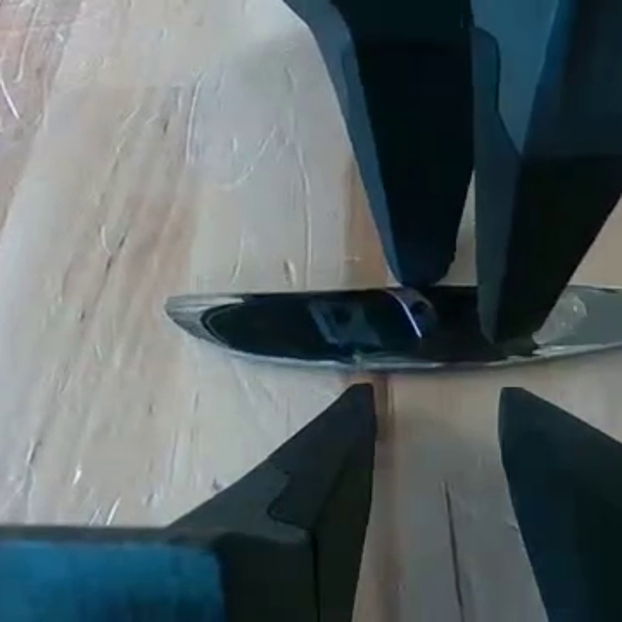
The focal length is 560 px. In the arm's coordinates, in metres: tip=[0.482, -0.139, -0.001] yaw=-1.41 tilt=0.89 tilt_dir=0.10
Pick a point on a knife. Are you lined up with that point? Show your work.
Knife: at (451, 329)
Where the gripper would land if it went straight down: (434, 417)
Gap right in the image ≈ 0.004 m
Gap up in the image ≈ 0.018 m
Image right, in the arm's axes = (cos(yaw), sin(yaw)) = (cos(-1.41), sin(-1.41)) = (0.160, -0.987)
Image up, in the arm's axes = (-sin(yaw), cos(yaw)) = (0.987, 0.160)
Move = gap right × image right + gap up × image up = 0.004 × (0.160, -0.987) + 0.018 × (0.987, 0.160) = (0.018, -0.001) m
Target = tip + move = (0.482, -0.139) + (0.018, -0.001) = (0.500, -0.140) m
Distance to move = √(0.018² + (-0.001)²) = 0.018 m
Lined up (within 0.02 m)? 0.018 < 0.02, so yes
